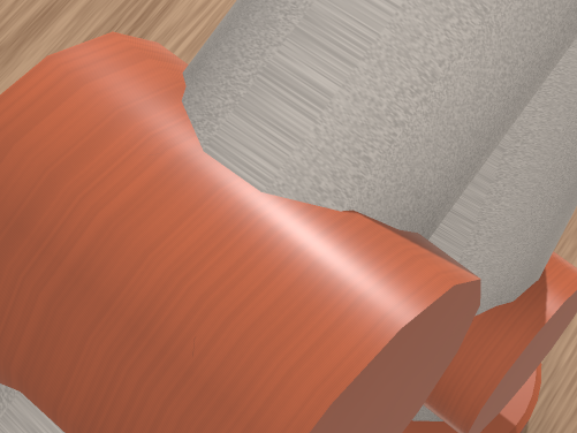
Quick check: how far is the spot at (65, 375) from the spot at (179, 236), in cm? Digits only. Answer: 4.3
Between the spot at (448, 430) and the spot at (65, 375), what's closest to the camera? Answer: spot at (65, 375)
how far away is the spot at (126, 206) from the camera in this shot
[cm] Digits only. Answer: 26.8
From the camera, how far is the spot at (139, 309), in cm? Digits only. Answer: 26.0
